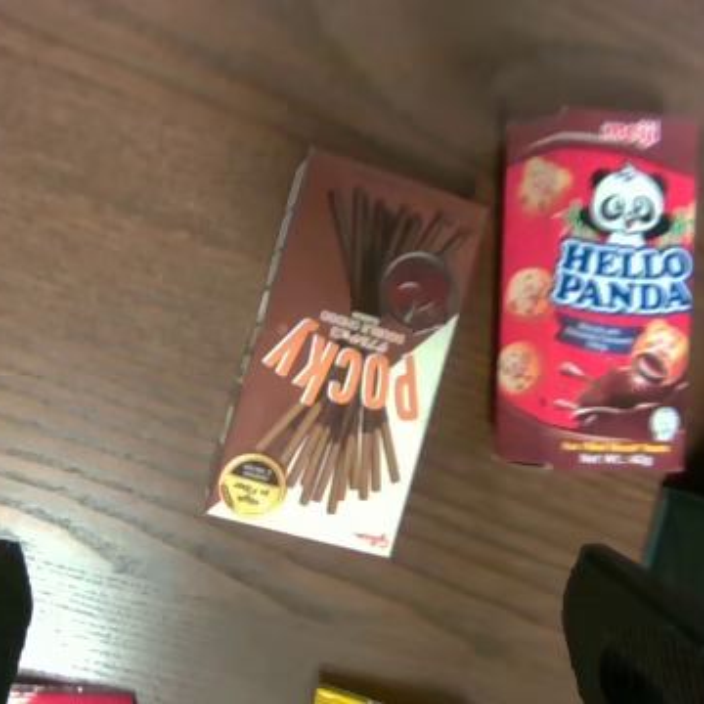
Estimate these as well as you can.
To be level with the Pocky Double Choco box @ x=372, y=261, the gripper must still advance 171 mm.
To be level with the Hello Panda pack @ x=597, y=251, the gripper must still advance 169 mm.
The horizontal offset in the image from the tool tip to the Pocky Double Choco box @ x=372, y=261 is 32 mm to the right.
The TCP must translate sideways to align with the Hello Panda pack @ x=597, y=251, by 119 mm to the right.
